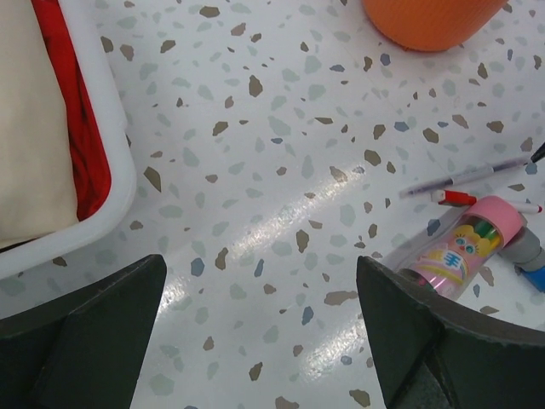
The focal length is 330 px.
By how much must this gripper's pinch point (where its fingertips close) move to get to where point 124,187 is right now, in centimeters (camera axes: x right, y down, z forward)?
(-8.3, -3.6, 4.8)

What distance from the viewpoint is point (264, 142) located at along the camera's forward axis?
1.061ft

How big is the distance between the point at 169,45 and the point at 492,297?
402 mm

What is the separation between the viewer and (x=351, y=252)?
11.98 inches

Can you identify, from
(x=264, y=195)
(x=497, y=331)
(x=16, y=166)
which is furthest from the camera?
(x=264, y=195)

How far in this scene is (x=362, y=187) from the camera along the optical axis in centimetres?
32.2

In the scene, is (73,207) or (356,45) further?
(356,45)

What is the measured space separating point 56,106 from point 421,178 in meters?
0.311

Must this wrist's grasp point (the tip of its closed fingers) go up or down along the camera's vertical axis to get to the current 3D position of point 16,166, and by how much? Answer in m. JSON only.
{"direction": "up", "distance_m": 0.046}

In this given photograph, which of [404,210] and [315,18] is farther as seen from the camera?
[315,18]

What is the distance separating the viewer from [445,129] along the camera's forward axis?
0.348 metres

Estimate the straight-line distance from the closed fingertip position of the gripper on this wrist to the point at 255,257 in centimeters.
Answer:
14.8

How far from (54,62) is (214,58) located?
0.160 meters

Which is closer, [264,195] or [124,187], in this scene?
[124,187]

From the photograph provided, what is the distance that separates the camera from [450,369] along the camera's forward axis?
69 millimetres

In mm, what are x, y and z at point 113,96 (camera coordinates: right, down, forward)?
(-104, -70, 209)

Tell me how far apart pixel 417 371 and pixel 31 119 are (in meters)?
0.224

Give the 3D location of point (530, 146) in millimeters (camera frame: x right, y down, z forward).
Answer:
(272, -65, 353)

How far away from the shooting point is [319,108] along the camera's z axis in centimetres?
33.9

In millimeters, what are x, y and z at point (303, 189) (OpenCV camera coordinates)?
(24, -17, 315)

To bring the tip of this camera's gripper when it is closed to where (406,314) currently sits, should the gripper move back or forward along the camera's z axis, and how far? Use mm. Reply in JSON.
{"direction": "back", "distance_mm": 56}

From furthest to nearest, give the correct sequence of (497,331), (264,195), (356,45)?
(356,45) > (264,195) > (497,331)

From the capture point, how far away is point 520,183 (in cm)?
34.0

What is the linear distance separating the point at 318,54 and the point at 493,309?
0.306 metres

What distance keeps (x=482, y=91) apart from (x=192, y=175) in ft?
1.073

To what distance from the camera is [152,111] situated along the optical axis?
1.050 feet

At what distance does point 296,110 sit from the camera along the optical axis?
0.336m
